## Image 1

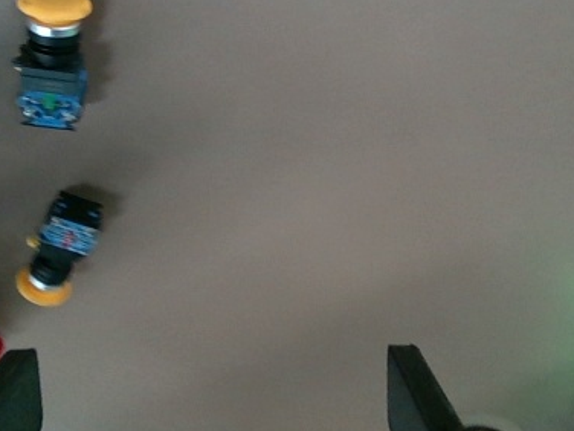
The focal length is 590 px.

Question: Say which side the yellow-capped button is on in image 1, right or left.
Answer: left

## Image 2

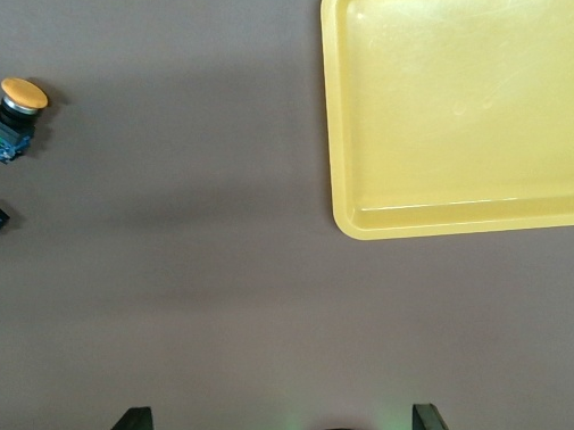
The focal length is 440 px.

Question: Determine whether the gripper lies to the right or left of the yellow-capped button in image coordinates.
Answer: right

